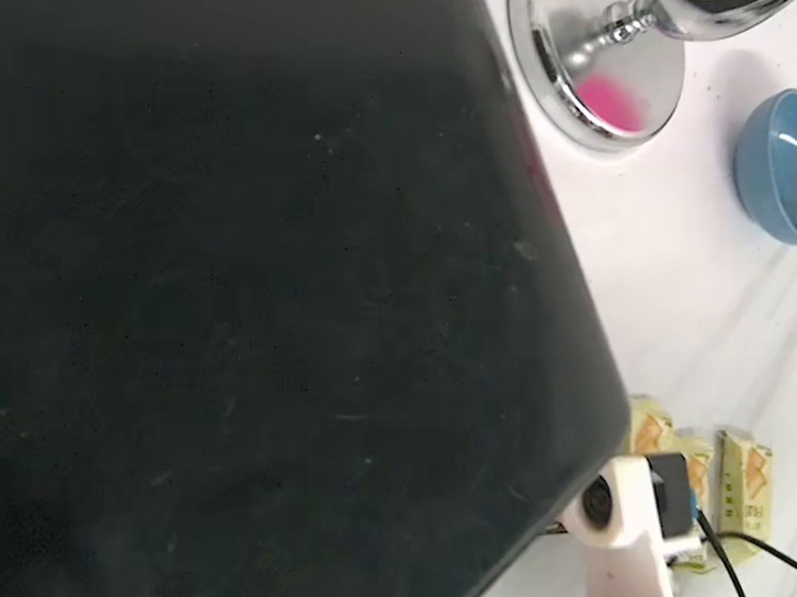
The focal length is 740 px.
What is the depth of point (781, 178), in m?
0.614
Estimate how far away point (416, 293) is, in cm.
15.9
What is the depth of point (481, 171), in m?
0.178
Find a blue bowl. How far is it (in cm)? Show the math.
Position in the image: (786, 169)
Edge pixels: (786, 91), (786, 242)
Size in the image = 242 - 91 = 151 px
Physical size ≈ 11.7 cm
Distance from the camera = focal length × physical size / size in the image = 740 × 11.7 / 151 = 57.3 cm
